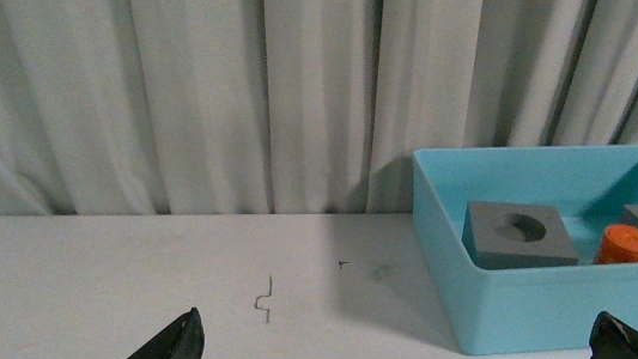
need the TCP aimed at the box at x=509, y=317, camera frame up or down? Down
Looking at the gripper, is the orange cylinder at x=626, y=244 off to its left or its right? Right
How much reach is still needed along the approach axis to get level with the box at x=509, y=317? 22.3 cm
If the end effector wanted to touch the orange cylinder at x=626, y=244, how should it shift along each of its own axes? 24.8 cm right, 16.8 cm down, 28.2 cm forward
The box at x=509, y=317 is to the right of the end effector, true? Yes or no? Yes
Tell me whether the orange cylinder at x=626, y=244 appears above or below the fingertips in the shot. Above
